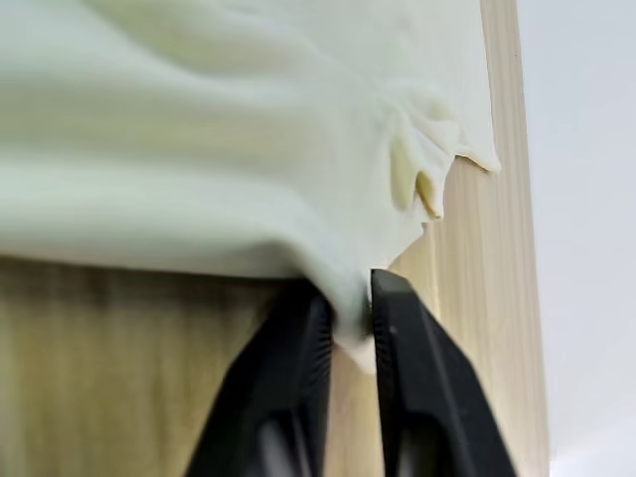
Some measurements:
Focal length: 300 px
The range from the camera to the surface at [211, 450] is 2.0 inches.
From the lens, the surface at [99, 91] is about 2.6 inches away.
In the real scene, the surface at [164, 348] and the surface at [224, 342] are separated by 0.6 inches, point to point.
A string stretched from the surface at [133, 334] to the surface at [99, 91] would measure 2.2 inches.
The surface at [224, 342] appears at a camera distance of 3.3 inches.
